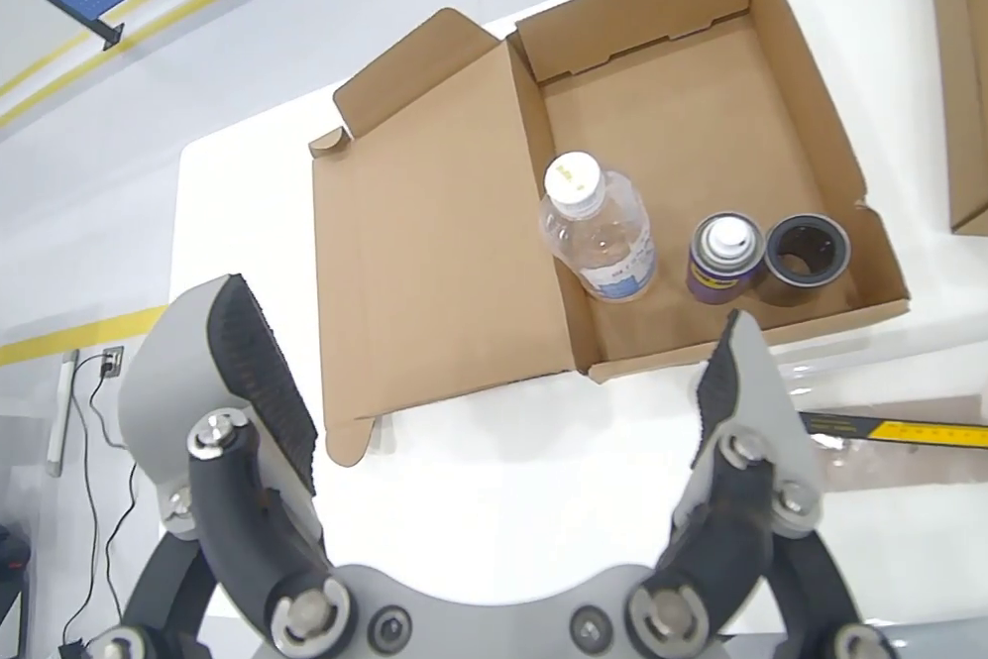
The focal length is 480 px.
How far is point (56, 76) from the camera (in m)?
2.567
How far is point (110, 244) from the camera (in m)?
1.962
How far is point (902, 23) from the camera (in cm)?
37.8
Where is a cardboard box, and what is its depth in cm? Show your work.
Pixel: (684, 74)
Opposite edges: (317, 258), (838, 117)
Size in the image = √((838 - 317)² + (258 - 117)²) = 540 px
Physical size ≈ 48.7 cm
Distance = focal length × physical size / size in the image = 480 × 48.7 / 540 = 43.3 cm
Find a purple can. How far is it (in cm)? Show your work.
Pixel: (727, 246)
Opposite edges: (690, 254), (759, 263)
Size in the image = √((759 - 690)² + (263 - 254)²) = 70 px
Physical size ≈ 4.2 cm
Distance = focal length × physical size / size in the image = 480 × 4.2 / 70 = 28.8 cm
